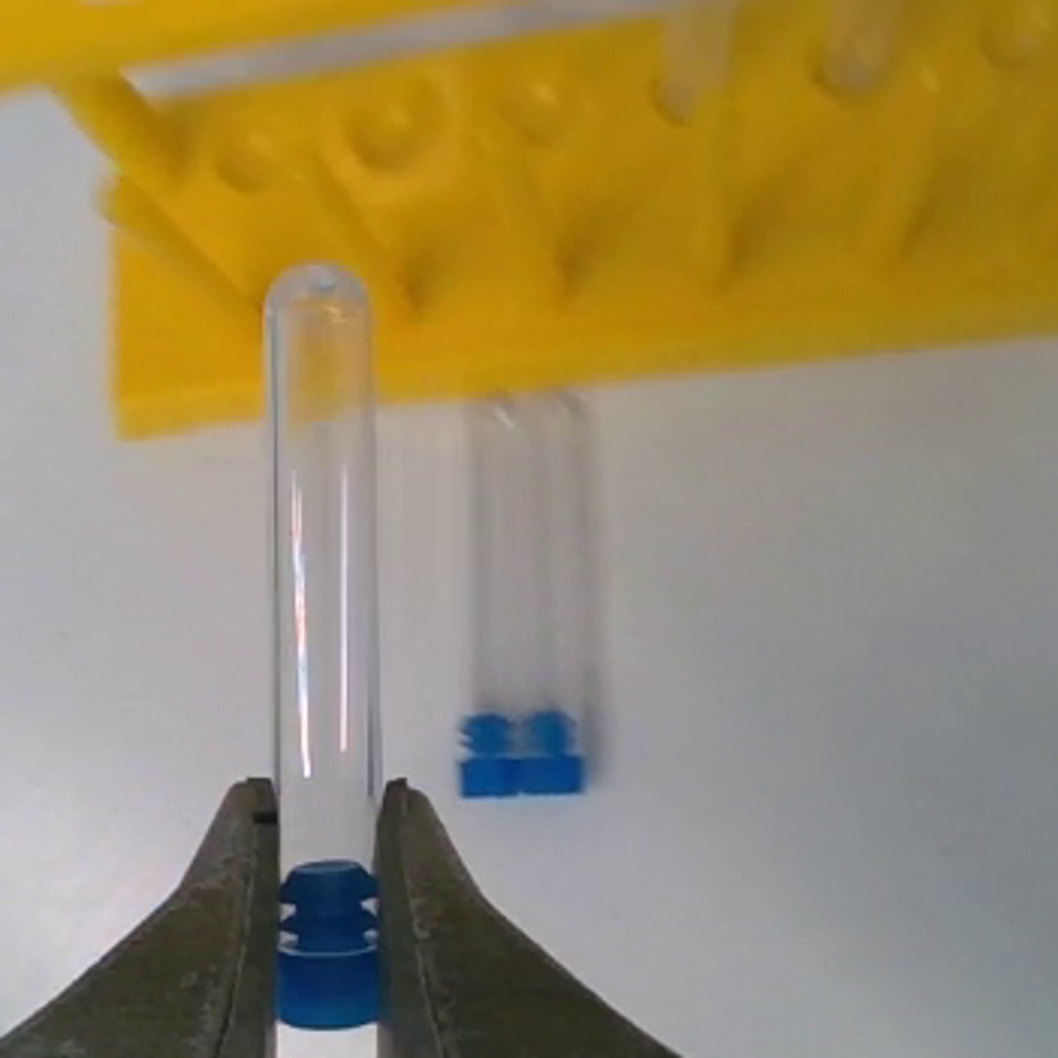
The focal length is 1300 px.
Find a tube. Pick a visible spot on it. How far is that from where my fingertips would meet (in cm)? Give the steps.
Where the fingertips would meet: at (334, 811), depth ≈ 14.9 cm
Tube: at (314, 302), depth ≈ 14.8 cm
Forward = object depth − fingertip depth = 14.8 − 14.9 = -0.1 cm
Right of the fingertips ≈ -0.2 cm
Down from the fingertips ≈ -5.8 cm
Distance = √(forward² + right² + down²) = √((-0.1)² + (-0.2)² + (-5.8)²) = 5.8 cm
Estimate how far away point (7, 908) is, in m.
0.30
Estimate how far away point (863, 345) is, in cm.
26.1
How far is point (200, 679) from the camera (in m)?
0.29
